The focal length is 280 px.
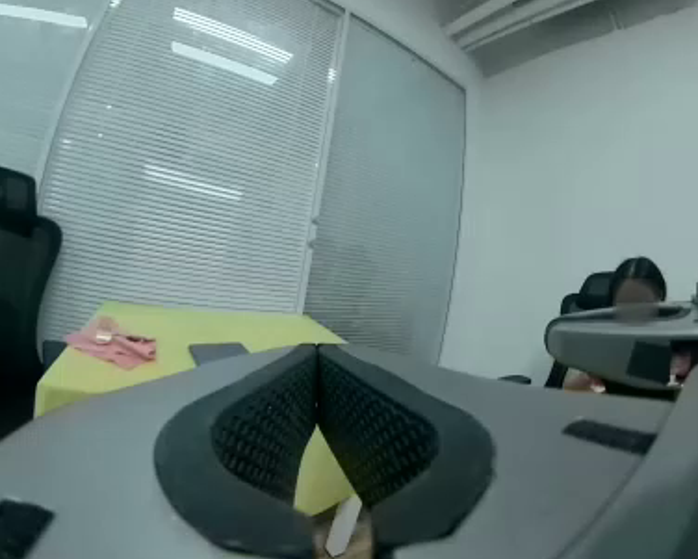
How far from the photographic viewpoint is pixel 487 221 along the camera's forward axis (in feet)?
5.809

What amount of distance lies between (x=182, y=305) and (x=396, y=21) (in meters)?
1.995

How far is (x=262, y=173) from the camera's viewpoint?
3.387 ft

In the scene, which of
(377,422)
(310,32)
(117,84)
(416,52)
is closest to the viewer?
(377,422)

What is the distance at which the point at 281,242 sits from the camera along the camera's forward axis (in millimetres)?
1134

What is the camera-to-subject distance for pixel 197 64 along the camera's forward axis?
779mm

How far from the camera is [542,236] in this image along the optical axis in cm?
150.3

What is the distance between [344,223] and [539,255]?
45.68 inches

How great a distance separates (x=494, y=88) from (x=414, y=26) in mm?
821

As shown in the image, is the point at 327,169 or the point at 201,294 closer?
the point at 201,294

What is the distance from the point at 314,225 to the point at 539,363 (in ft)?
4.665

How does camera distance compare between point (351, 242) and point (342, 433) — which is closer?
point (342, 433)

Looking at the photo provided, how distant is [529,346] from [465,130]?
1473 millimetres

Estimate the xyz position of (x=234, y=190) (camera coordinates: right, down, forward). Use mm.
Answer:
(-441, -333, 982)

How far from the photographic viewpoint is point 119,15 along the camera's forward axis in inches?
21.36

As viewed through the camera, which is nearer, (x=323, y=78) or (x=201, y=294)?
(x=201, y=294)

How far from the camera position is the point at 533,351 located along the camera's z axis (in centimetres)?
148.9

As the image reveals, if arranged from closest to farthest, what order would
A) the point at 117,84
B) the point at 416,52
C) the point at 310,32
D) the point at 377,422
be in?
the point at 377,422, the point at 117,84, the point at 310,32, the point at 416,52

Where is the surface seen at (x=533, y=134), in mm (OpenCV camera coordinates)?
(1268, -883, 1548)

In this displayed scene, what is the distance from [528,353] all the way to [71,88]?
8.029 feet

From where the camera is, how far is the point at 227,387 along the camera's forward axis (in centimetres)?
7.8

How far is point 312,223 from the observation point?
1192 mm

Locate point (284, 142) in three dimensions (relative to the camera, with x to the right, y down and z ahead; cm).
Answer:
(-26.7, -57.5, 106.0)
